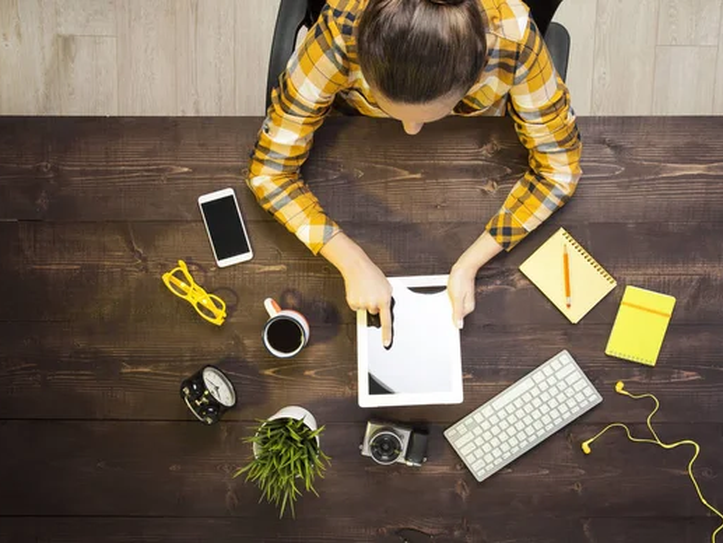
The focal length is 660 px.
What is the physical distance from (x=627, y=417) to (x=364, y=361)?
0.56 metres

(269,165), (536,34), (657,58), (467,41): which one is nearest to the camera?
(467,41)

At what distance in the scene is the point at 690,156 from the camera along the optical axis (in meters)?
1.33

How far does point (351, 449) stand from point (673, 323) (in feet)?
2.33

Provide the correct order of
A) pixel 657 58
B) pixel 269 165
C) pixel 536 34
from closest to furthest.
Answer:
pixel 536 34 < pixel 269 165 < pixel 657 58

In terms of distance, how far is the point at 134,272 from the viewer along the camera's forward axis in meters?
1.37

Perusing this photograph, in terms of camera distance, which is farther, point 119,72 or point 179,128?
point 119,72

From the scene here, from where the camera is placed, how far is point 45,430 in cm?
139

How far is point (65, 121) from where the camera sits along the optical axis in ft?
4.46

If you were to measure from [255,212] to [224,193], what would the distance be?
0.07m

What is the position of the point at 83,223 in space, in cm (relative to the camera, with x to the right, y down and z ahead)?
(-57, -10, 137)

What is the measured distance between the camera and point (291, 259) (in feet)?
4.48

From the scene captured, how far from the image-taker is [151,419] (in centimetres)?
139

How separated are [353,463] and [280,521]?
197mm

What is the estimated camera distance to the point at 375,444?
1313 millimetres

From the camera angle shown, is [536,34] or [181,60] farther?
[181,60]

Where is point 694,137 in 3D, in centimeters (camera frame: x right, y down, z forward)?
(67, -27, 132)

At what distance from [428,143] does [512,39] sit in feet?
1.04

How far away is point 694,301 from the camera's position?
1.34 meters

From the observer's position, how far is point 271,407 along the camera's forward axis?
137 cm

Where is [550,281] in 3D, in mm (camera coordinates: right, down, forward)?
(386, 22, 1345)

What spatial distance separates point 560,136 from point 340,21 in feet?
1.52

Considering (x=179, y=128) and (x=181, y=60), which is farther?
(x=181, y=60)
